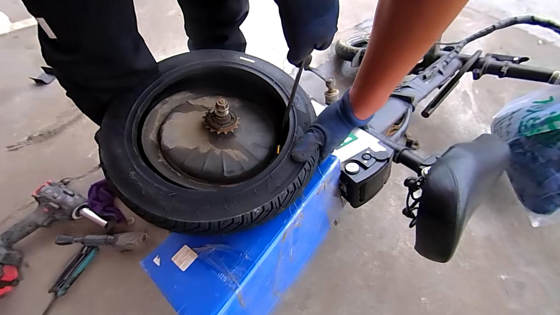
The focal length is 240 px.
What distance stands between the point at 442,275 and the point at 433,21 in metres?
0.588

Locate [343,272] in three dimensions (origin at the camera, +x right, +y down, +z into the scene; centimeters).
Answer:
(15.6, 28.4, 59.0)

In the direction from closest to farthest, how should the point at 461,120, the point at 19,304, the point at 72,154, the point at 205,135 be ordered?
1. the point at 205,135
2. the point at 19,304
3. the point at 72,154
4. the point at 461,120

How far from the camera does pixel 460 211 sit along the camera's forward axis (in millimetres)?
321

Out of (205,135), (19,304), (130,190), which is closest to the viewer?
(130,190)

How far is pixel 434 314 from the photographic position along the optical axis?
537mm

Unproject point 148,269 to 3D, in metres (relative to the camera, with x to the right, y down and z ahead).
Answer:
(-0.206, 0.176, 0.374)

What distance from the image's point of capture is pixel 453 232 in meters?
0.332

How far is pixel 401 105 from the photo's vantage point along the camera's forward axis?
619 millimetres

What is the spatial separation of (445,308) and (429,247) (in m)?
0.292

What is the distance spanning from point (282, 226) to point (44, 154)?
2.558 ft

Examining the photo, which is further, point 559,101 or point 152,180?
point 559,101

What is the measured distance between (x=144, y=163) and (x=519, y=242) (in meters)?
0.899

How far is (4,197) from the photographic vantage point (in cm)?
63.8

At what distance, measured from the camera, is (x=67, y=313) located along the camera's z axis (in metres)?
0.511

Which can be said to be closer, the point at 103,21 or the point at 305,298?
the point at 103,21

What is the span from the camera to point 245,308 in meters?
0.352

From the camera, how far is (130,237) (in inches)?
23.16

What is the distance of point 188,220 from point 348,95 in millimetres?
285

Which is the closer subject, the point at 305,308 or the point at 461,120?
the point at 305,308

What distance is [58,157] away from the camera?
70.1 cm

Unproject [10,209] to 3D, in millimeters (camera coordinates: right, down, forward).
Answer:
(-702, 135, 621)

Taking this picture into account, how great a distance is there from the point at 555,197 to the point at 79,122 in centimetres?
132.1
